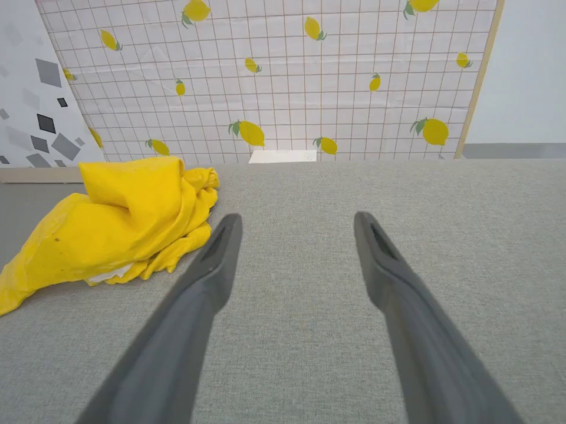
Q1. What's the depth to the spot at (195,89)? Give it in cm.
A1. 87.7 cm.

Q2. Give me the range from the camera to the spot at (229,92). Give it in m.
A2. 0.874 m.

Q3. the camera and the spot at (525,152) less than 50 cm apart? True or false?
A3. False.

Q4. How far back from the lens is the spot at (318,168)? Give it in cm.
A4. 44.3 cm.

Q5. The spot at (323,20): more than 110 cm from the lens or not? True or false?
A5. False.

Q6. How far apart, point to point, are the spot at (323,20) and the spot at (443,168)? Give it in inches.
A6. 22.0 in.

